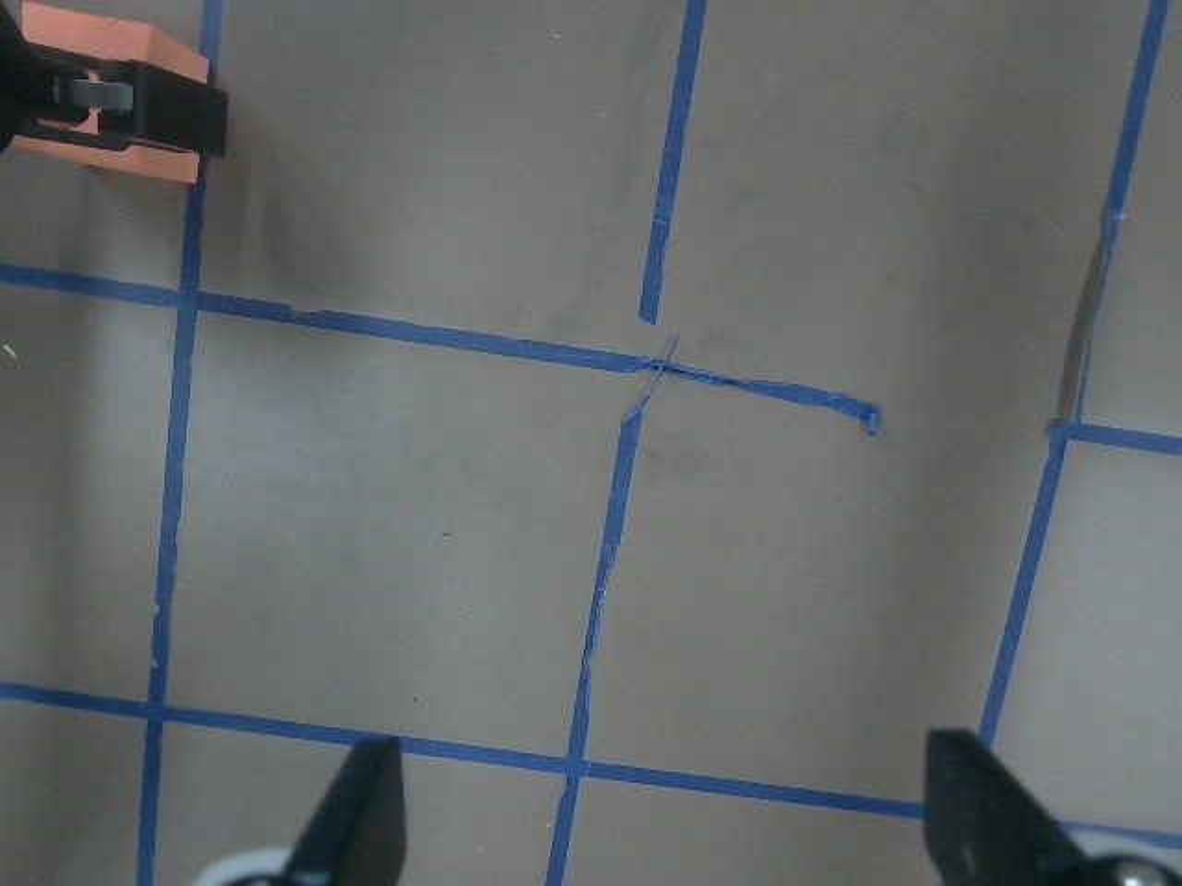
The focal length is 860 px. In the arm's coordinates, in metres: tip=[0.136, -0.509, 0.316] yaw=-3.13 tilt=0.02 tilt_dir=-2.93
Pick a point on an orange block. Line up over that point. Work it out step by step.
Orange block: at (76, 32)
Going straight down, the gripper lands at: (607, 493)
Error right in the image ≈ -0.231 m
Error up in the image ≈ 0.223 m
Image right, in the arm's axes = (cos(yaw), sin(yaw)) = (cos(-3.13), sin(-3.13)) = (-1.000, -0.012)
Image up, in the arm's axes = (-sin(yaw), cos(yaw)) = (0.012, -1.000)
Move = error right × image right + error up × image up = -0.231 × (-1.000, -0.012) + 0.223 × (0.012, -1.000) = (0.234, -0.220) m
Target = tip + move = (0.136, -0.509) + (0.234, -0.220) = (0.370, -0.729) m
Distance to move = √(0.234² + (-0.220)²) = 0.321 m
Lined up before moving (within 0.02 m)? 0.321 ≥ 0.02, so no
